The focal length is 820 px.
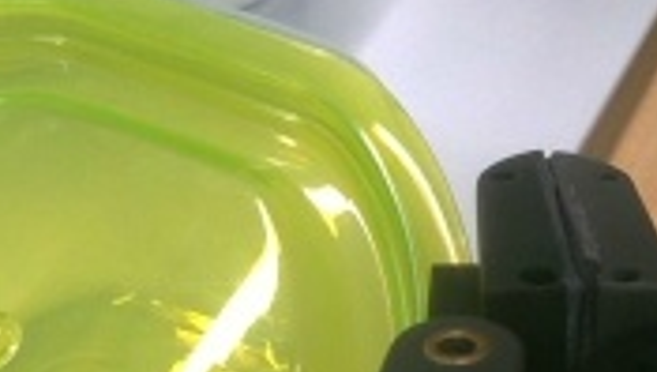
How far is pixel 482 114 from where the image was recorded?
194mm

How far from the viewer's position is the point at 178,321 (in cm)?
15.1

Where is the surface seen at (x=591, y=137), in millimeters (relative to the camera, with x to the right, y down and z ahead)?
(64, -12, 193)

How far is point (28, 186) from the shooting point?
170 mm

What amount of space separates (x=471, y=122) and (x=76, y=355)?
99 mm

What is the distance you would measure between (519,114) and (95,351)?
107mm

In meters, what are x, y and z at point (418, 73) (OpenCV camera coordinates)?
(0.023, -0.027, 0.202)

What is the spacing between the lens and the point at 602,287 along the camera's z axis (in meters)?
0.081

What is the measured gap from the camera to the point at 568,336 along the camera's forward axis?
81 millimetres

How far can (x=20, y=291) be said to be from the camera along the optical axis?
15.4cm

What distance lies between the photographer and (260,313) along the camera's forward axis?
5.98 inches

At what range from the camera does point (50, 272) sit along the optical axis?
0.157 meters

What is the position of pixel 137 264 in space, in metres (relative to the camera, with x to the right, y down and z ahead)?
(-0.034, 0.015, 0.159)

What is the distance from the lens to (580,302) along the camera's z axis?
0.082 metres
